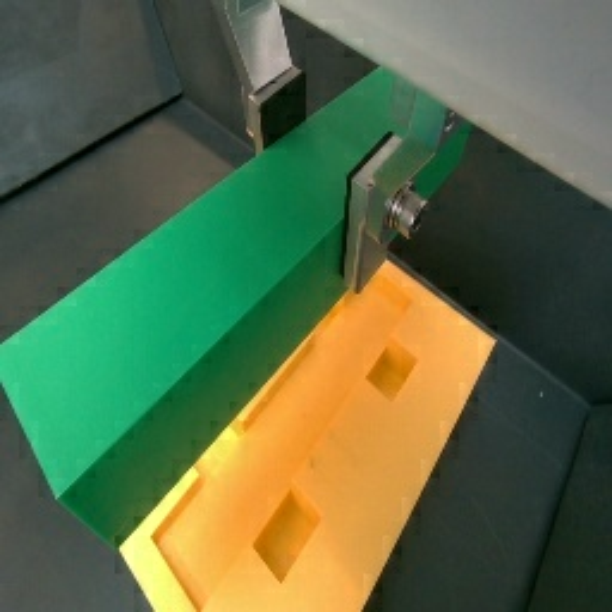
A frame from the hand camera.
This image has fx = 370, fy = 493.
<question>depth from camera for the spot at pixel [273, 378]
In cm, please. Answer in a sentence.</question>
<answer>The spot at pixel [273, 378] sits 24.2 centimetres from the camera.</answer>
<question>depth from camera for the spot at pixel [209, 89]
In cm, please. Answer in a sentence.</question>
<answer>The spot at pixel [209, 89] sits 46.8 centimetres from the camera.</answer>
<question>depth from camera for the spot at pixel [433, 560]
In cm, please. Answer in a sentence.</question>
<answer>The spot at pixel [433, 560] sits 23.9 centimetres from the camera.</answer>
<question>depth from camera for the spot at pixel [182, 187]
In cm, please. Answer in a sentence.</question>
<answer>The spot at pixel [182, 187] sits 41.9 centimetres from the camera.</answer>
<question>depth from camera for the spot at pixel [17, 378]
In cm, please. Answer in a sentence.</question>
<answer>The spot at pixel [17, 378] sits 8.7 centimetres from the camera.</answer>
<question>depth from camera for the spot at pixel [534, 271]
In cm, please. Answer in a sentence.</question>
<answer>The spot at pixel [534, 271] sits 29.0 centimetres from the camera.</answer>
